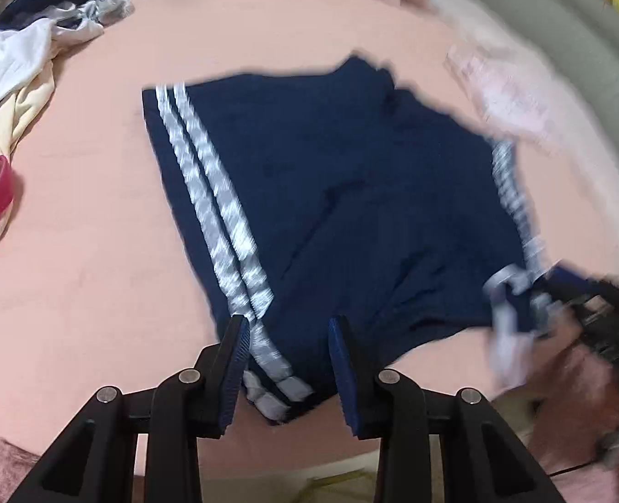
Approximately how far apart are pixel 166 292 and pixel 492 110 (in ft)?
1.428

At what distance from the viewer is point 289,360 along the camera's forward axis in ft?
0.448

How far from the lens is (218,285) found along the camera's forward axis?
145 millimetres

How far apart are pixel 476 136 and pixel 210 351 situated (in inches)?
12.60

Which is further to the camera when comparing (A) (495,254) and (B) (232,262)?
(A) (495,254)

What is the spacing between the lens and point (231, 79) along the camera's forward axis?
0.669ft

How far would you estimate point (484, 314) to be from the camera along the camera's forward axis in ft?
0.585

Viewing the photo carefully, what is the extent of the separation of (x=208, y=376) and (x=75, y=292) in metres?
0.125

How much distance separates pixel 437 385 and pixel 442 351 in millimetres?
24

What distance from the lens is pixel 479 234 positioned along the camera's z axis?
0.199 meters

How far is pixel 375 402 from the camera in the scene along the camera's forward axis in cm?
7.1

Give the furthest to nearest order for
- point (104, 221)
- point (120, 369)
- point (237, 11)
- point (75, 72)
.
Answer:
1. point (237, 11)
2. point (75, 72)
3. point (104, 221)
4. point (120, 369)

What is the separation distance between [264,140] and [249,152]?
0.051 ft

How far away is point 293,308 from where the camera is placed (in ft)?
0.484

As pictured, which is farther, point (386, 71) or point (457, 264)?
point (386, 71)

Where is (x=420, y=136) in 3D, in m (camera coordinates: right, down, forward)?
(0.102, -0.103, 0.227)

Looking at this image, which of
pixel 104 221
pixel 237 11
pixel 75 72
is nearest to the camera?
pixel 104 221

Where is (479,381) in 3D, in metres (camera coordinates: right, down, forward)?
(0.128, 0.096, 0.167)

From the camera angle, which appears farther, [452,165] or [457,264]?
[452,165]

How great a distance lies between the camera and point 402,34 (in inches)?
13.36

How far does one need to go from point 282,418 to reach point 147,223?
0.139 m

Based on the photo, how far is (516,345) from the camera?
18.2 centimetres

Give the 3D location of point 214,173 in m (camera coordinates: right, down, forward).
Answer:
(-0.060, -0.050, 0.169)
